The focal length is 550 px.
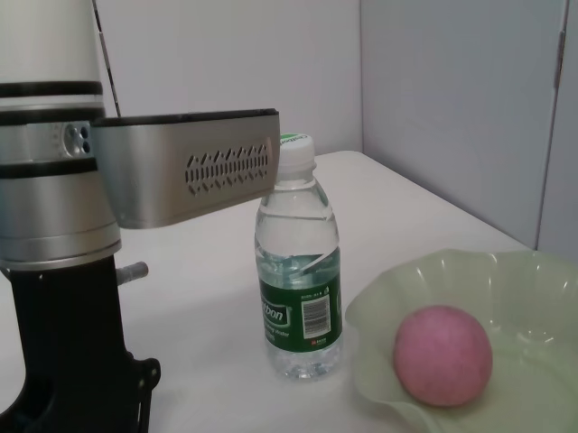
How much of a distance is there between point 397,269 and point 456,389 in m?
0.110

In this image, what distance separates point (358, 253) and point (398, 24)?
32.9 centimetres

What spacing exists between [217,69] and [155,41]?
0.091 meters

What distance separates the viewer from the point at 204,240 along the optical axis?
636 millimetres

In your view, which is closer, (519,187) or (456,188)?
(519,187)

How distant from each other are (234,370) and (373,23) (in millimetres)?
559

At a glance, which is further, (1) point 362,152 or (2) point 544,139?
(1) point 362,152

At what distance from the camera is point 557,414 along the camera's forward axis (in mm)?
365

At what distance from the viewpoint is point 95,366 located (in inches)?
10.62

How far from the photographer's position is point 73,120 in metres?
0.249

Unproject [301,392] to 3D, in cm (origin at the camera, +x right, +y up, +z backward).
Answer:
(0.4, -12.9, -40.3)

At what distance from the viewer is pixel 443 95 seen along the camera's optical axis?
658mm

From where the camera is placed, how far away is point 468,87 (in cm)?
61.0

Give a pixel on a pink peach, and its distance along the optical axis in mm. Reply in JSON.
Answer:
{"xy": [443, 354], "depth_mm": 353}

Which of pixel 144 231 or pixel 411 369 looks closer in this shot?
pixel 411 369

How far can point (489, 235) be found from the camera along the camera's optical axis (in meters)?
0.598

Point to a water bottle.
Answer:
(299, 271)

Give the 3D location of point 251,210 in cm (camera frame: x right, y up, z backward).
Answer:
(-5.6, 0.9, -70.2)

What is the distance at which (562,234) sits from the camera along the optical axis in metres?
0.522
